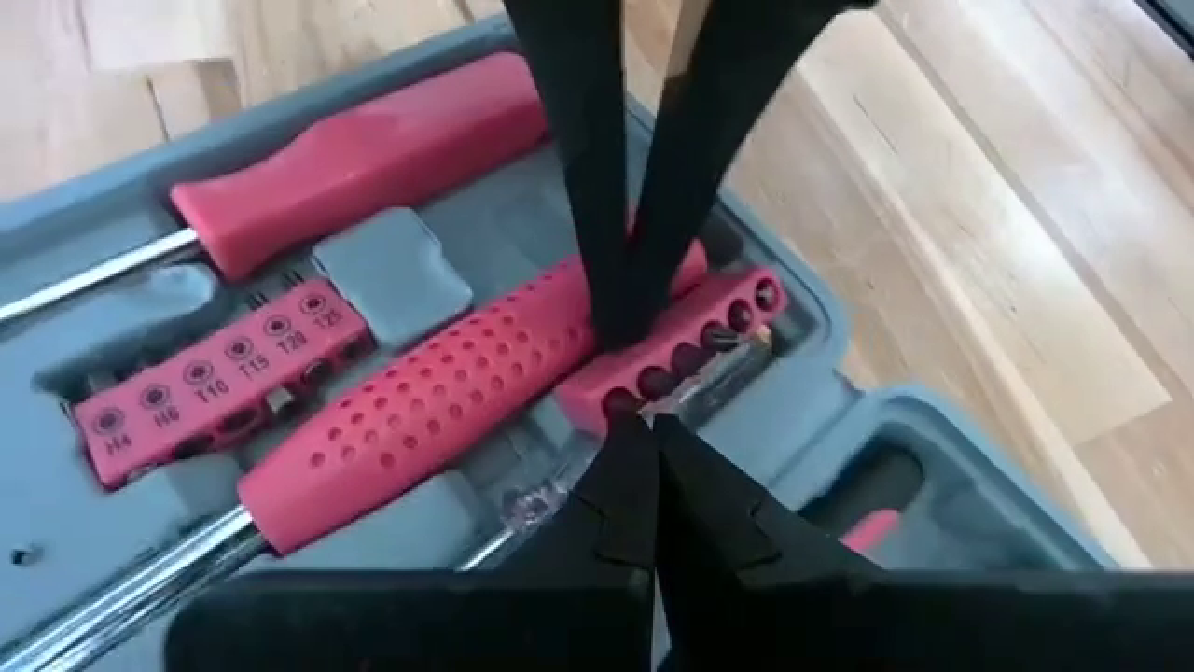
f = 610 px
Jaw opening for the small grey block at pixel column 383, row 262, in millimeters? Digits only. 21
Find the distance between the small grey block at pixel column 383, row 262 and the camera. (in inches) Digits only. 4.8
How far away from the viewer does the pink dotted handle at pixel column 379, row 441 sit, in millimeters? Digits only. 103
